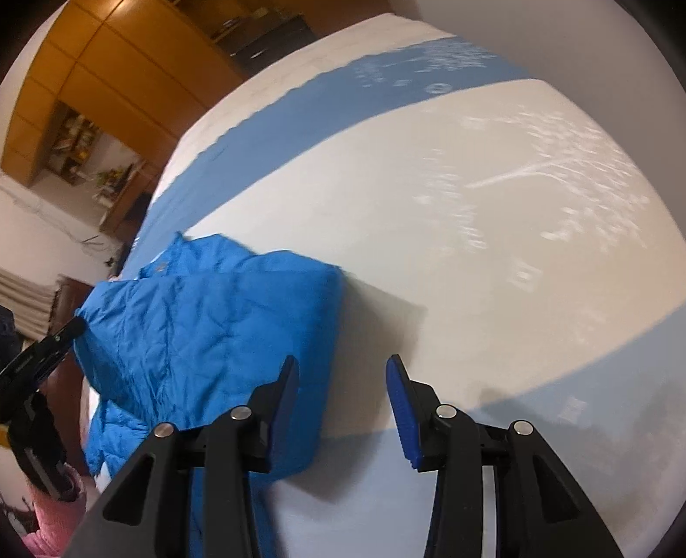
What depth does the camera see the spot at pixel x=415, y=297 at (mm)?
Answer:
It's 193 millimetres away.
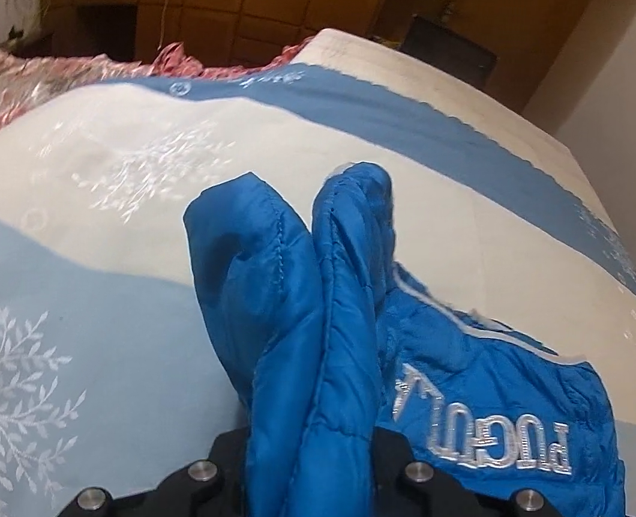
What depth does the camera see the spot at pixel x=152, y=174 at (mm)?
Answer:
It's 383 millimetres away.
